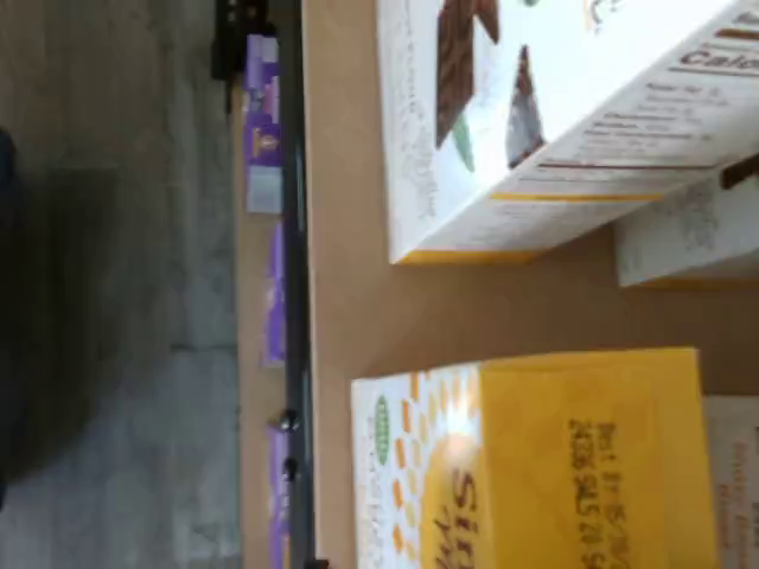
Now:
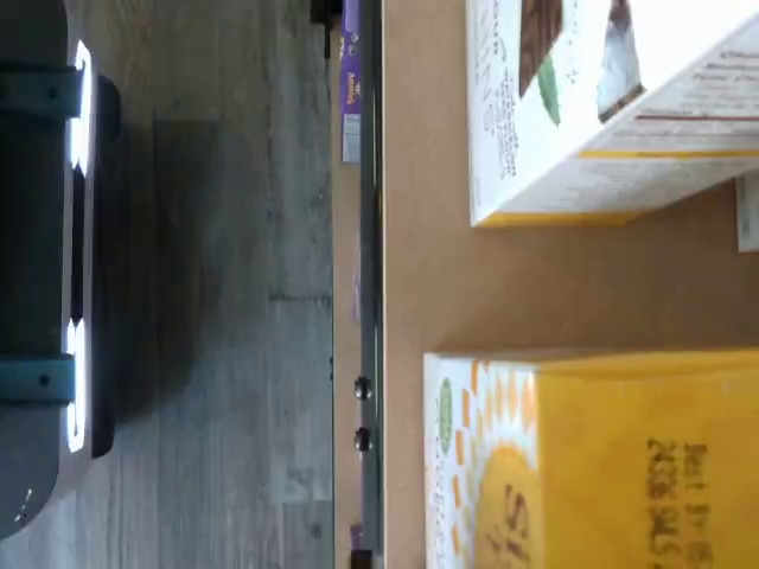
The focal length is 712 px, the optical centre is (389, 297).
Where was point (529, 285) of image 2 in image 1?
[444, 316]
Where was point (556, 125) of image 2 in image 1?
[471, 172]
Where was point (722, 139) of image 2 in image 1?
[606, 185]
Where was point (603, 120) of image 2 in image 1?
[511, 167]
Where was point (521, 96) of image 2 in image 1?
[437, 148]
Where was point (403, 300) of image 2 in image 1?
[331, 333]
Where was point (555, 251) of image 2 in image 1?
[465, 286]
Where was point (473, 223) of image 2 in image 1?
[393, 261]
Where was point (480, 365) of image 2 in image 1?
[421, 374]
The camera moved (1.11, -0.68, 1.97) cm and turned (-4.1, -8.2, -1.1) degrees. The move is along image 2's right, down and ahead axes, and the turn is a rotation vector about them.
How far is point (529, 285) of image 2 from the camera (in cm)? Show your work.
In image 1: (444, 316)
Lens distortion: small
With the camera's turn undone = (444, 316) rotated by (4.1, 8.2, 1.1) degrees = (549, 267)
Parallax in x = 549 − 529 = 20 px
Pixels from centre = 549 − 389 = 160 px
Depth = (focal length × move right − pixels from centre × move ahead) ÷ parallax = (712 × 1.11 − 160 × 1.97) ÷ 20 = (790.32 − 315.2) ÷ 20 = 475.12 ÷ 20 = 23.8 cm
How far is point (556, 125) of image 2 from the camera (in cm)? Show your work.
In image 1: (471, 172)
Lens distortion: small
With the camera's turn undone = (471, 172) rotated by (4.1, 8.2, 1.1) degrees = (582, 117)
Parallax in x = 582 − 556 = 26 px
Pixels from centre = 582 − 389 = 193 px
Depth = (focal length × move right − pixels from centre × move ahead) ÷ parallax = (712 × 1.11 − 193 × 1.97) ÷ 26 = (790.32 − 380.21) ÷ 26 = 410.11 ÷ 26 = 15.8 cm
